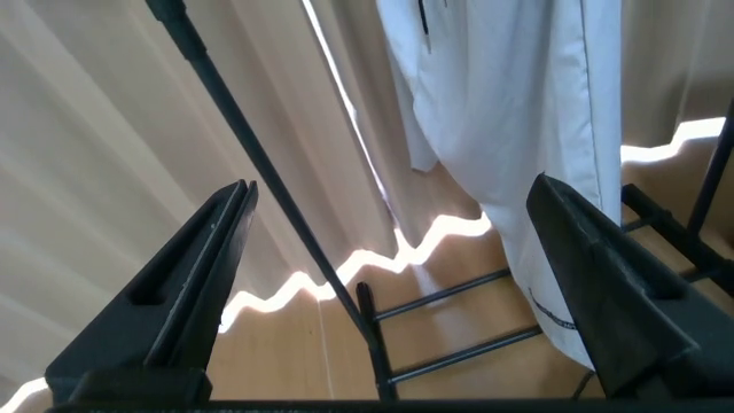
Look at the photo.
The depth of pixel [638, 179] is 972 millimetres.
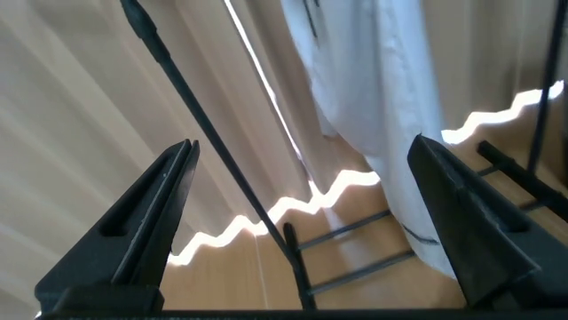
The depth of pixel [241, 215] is 1090 millimetres.
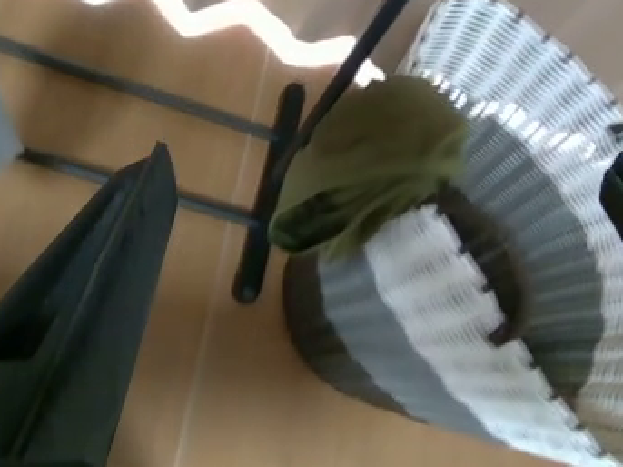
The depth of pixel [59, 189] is 870 millimetres.
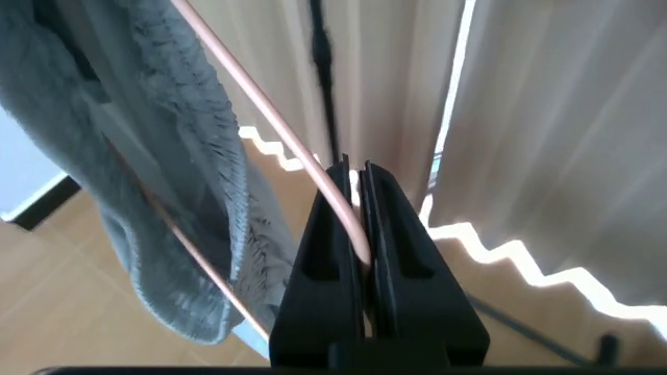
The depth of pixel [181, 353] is 1123 millimetres.
